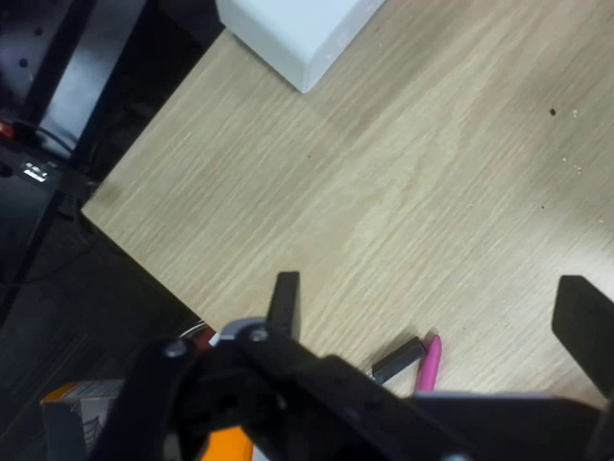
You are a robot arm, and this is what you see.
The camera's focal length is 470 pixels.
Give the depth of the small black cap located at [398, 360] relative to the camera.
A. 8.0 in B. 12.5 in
B
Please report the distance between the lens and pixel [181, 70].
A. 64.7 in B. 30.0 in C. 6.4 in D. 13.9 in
D
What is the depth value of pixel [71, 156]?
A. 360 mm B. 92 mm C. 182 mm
A
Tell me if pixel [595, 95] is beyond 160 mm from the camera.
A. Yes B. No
A
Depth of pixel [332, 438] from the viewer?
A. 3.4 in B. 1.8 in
A
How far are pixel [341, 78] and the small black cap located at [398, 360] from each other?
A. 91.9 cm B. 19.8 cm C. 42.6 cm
B
